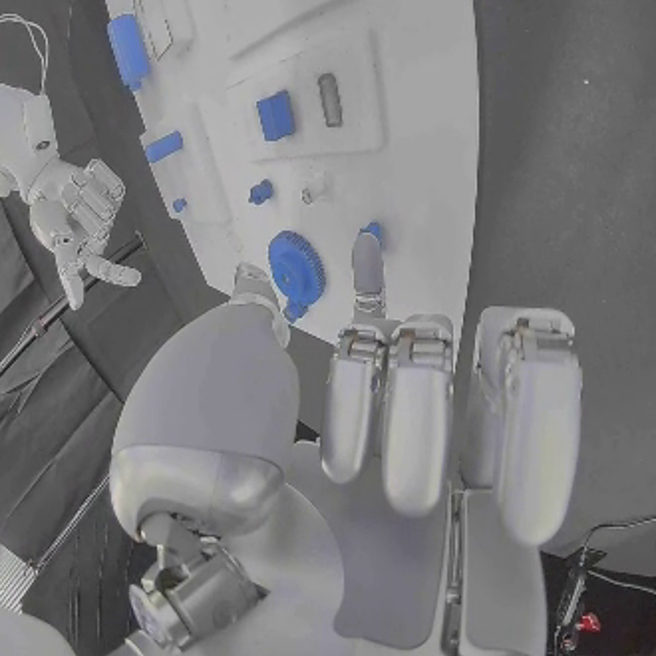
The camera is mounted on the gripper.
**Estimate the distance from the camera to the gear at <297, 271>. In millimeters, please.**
221

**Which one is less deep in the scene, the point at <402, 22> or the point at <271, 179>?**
point at <402, 22>

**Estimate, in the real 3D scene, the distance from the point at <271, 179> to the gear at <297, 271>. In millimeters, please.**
65

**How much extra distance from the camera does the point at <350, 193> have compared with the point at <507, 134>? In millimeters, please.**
67

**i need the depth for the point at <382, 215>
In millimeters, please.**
164

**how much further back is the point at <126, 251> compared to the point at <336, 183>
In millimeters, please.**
414

